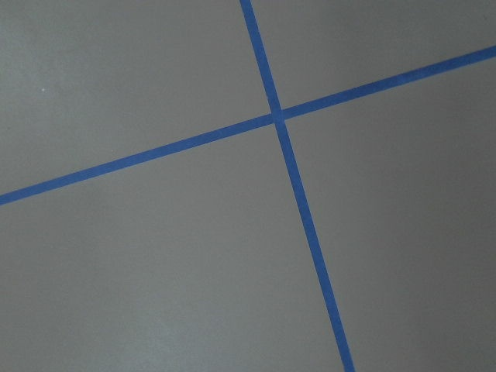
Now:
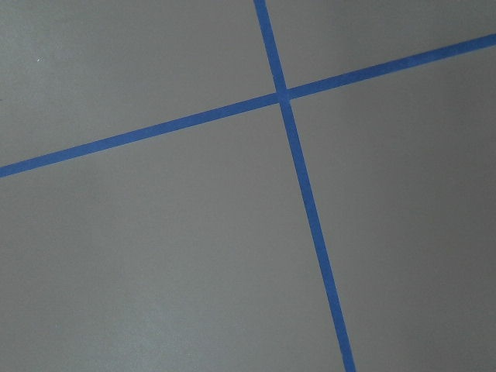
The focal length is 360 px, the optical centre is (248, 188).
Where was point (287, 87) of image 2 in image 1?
[282, 107]
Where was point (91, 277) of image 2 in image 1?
[99, 296]
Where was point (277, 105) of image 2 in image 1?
[272, 125]
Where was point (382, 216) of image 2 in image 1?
[378, 230]
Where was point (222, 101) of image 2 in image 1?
[220, 123]
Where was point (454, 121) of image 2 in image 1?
[445, 135]
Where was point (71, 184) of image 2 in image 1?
[77, 206]
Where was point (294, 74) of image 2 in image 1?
[288, 95]
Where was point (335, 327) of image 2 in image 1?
[337, 339]
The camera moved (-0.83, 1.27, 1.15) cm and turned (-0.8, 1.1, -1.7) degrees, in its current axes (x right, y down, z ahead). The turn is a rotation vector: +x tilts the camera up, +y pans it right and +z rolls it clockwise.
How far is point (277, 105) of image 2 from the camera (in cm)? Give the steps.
Match in image 1: (272, 125)
Lens distortion: small
With the camera's turn undone = (272, 125) rotated by (0.8, -1.1, 1.7) degrees = (267, 121)
Shift in y = 121 - 105 = 16 px
Pixels from centre = 121 - 188 = -67 px
Depth = (focal length * move down - pixels from centre * move ahead) / shift = (360 * 1.27 - (-67) * 1.15) / 16 = (457.2 - (-77.05)) / 16 = 534.25 / 16 = 33.4 cm
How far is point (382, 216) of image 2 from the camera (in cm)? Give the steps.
Match in image 1: (378, 230)
Lens distortion: small
With the camera's turn undone = (378, 230) rotated by (0.8, -1.1, 1.7) degrees = (369, 228)
Shift in x = 369 - 382 = -13 px
Pixels from centre = 369 - 248 = 121 px
Depth = (focal length * move right - pixels from centre * move ahead) / shift = (360 * (-0.83) - 121 * 1.15) / (-13) = (-298.8 - 139.15) / (-13) = -437.95 / (-13) = 33.7 cm
